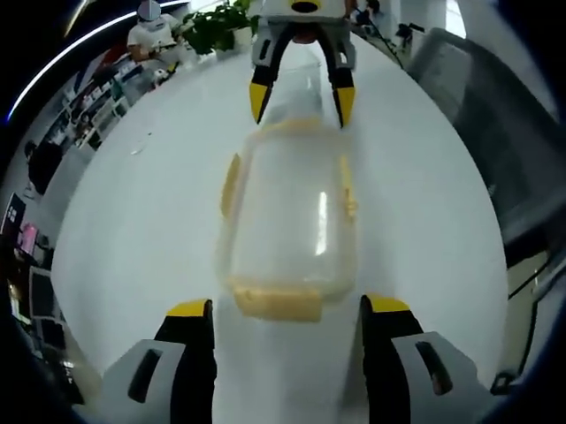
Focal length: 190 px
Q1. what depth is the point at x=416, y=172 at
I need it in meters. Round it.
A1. 0.16 m

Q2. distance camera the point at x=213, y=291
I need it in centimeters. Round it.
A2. 14 cm

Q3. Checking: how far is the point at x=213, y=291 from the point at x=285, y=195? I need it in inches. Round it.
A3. 4 in

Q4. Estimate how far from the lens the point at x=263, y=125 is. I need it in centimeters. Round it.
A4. 23 cm

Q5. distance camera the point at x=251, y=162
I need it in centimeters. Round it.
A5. 20 cm

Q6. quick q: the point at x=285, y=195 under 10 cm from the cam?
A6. No

